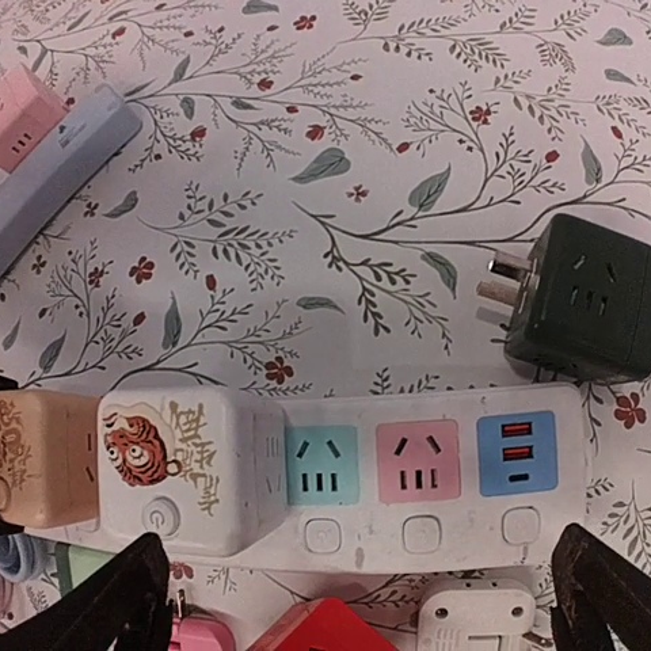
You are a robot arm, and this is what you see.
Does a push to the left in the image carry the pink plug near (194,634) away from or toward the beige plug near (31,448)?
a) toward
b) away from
a
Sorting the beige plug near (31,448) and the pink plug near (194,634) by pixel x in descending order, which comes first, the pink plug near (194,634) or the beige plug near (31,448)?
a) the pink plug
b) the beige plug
a
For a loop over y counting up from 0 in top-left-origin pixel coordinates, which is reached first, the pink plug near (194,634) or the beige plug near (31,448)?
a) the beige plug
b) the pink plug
a
